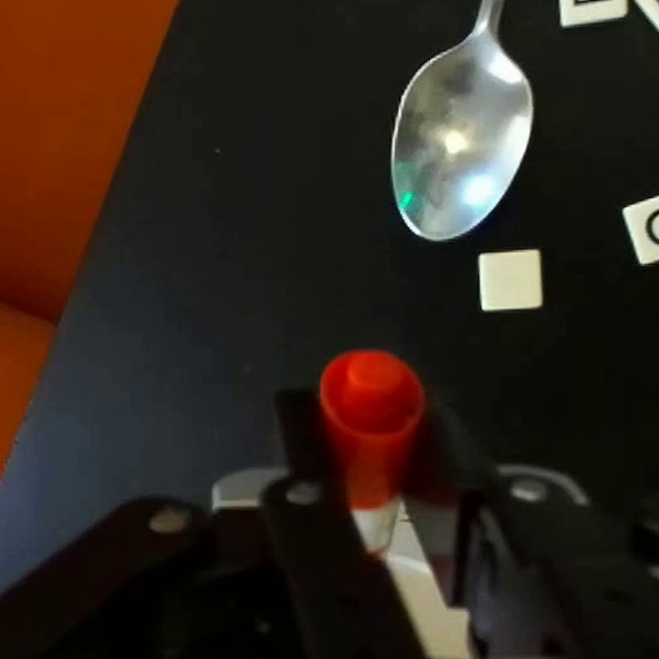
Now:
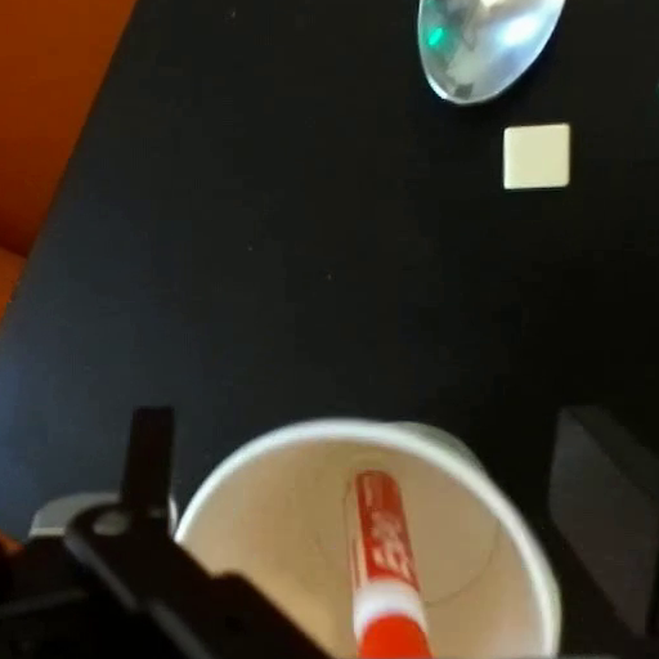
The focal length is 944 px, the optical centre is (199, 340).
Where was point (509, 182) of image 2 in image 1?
[486, 304]
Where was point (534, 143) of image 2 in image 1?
[507, 268]
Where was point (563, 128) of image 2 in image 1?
[533, 253]
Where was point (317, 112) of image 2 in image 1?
[303, 240]
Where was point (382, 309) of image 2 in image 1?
hidden
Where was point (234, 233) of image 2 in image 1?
[232, 354]
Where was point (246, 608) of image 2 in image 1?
on the gripper
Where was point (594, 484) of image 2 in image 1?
on the gripper
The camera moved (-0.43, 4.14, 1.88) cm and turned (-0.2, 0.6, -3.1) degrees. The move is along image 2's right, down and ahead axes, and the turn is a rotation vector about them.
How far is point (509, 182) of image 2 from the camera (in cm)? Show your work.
In image 1: (486, 304)
Lens distortion: small
With the camera's turn undone = (486, 304) rotated by (0.2, -0.6, 3.1) degrees = (477, 316)
Parallax in y = 316 - 182 = 134 px
Pixels from centre = 316 - 340 = -24 px
Depth = (focal length × move down - pixels from centre × move ahead) / parallax = (944 × 4.14 - (-24) × 1.88) / 134 = (3908.16 - (-45.12)) / 134 = 3953.28 / 134 = 29.5 cm
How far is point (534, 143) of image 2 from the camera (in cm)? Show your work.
In image 1: (507, 268)
Lens distortion: small
With the camera's turn undone = (507, 268) rotated by (0.2, -0.6, 3.1) degrees = (500, 281)
Parallax in y = 281 - 143 = 138 px
Pixels from centre = 281 - 340 = -59 px
Depth = (focal length × move down - pixels from centre × move ahead) / parallax = (944 × 4.14 - (-59) × 1.88) / 138 = (3908.16 - (-110.92)) / 138 = 4019.08 / 138 = 29.1 cm
